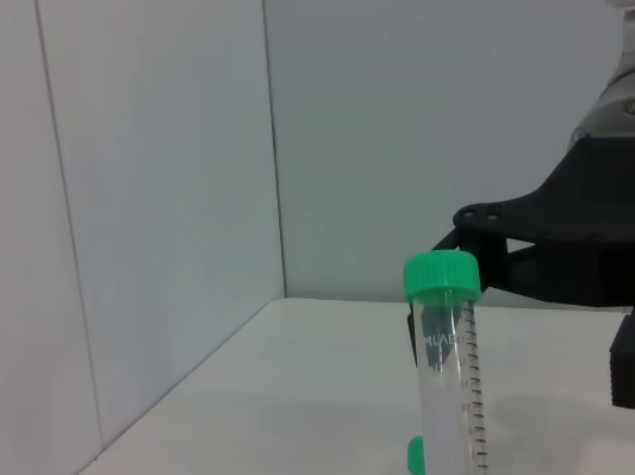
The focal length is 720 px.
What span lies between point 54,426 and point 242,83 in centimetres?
42.5

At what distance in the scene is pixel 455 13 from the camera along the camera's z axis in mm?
782

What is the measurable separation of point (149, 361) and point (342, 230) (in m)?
0.337

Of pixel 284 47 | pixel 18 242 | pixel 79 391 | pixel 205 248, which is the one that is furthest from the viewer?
pixel 284 47

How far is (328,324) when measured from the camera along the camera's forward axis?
808 millimetres

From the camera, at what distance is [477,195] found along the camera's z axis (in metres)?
0.831

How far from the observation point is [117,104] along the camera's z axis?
57.0cm

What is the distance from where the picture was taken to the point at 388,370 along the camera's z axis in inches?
26.83

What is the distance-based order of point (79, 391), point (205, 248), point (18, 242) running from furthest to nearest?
1. point (205, 248)
2. point (79, 391)
3. point (18, 242)

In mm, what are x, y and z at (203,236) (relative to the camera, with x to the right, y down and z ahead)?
(-113, -1, 712)

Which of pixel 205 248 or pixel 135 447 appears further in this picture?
pixel 205 248

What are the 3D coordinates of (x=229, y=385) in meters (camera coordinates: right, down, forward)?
(-0.081, 0.137, 0.666)

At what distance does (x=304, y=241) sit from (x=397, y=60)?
24.6 centimetres

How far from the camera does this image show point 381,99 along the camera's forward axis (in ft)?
2.726

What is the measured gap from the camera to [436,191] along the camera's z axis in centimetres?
84.3

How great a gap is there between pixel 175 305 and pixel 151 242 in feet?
0.239

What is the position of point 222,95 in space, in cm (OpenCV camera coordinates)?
(-9.7, -14.5, 74.2)

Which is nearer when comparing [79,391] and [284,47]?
[79,391]

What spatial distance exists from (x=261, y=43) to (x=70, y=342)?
448 mm

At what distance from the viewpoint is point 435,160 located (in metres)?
0.833

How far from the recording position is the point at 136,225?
1.968ft

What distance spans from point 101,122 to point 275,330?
1.099 feet
